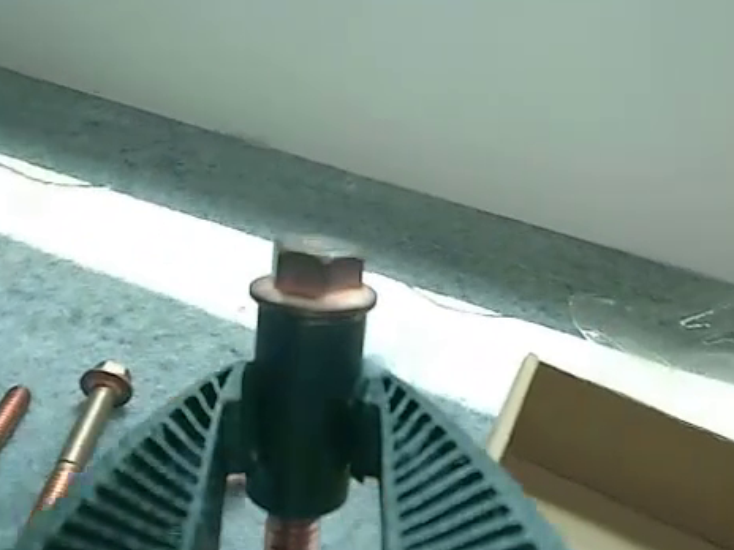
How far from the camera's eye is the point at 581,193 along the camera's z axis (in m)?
0.460

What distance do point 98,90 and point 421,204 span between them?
0.251 metres

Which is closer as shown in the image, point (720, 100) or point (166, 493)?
point (166, 493)

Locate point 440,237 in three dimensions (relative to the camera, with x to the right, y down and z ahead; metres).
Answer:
(0.045, -0.023, 0.441)

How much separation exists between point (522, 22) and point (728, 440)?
0.260 m

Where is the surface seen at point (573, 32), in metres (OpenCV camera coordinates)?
(0.119, -0.140, 0.412)

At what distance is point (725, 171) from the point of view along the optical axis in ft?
1.417

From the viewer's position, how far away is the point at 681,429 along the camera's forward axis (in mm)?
265

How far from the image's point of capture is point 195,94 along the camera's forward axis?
49.2 centimetres

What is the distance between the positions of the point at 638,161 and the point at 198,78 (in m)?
0.294

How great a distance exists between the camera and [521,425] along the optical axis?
0.291 meters

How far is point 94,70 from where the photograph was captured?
1.649 feet

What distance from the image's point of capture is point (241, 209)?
0.421m

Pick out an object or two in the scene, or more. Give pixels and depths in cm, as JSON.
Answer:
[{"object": "short black cylindrical sleeve", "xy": [307, 370], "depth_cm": 11.3}, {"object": "copper-coloured hex-head bolt", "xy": [314, 274], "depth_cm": 10.9}]

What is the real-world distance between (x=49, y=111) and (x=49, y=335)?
0.767 ft

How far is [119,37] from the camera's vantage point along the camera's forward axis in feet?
1.592

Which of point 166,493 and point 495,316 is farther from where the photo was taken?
point 495,316

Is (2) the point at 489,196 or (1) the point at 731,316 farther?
(2) the point at 489,196
